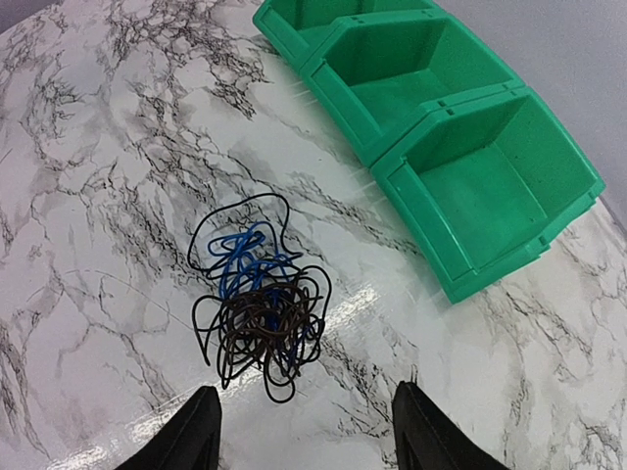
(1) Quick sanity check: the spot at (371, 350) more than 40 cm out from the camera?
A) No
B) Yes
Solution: A)
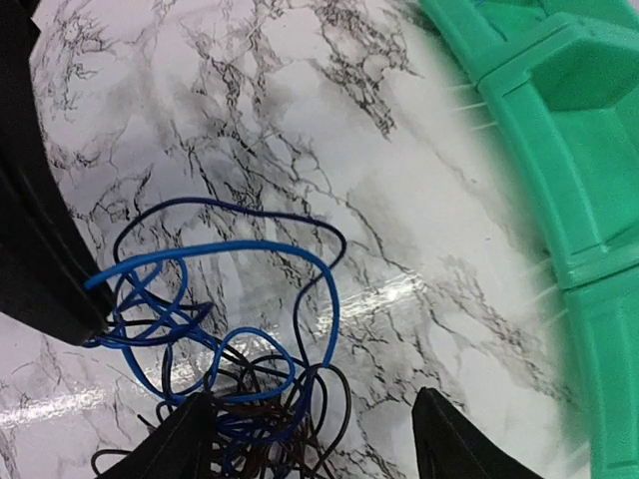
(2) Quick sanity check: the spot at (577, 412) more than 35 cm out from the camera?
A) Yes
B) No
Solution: B)
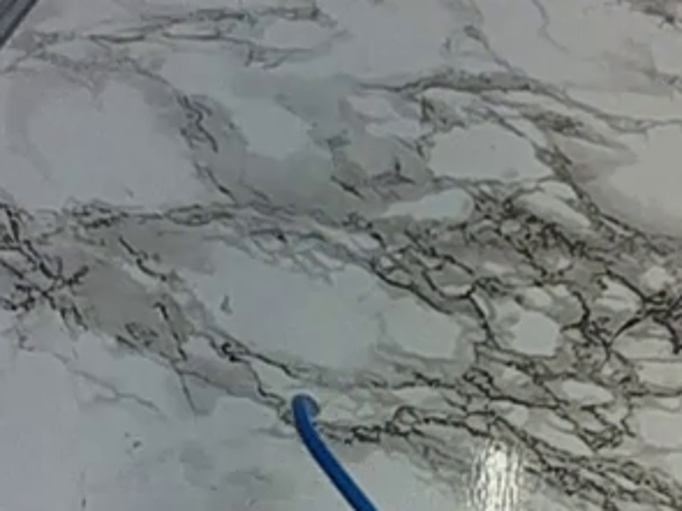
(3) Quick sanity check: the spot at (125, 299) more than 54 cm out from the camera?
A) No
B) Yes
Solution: A)
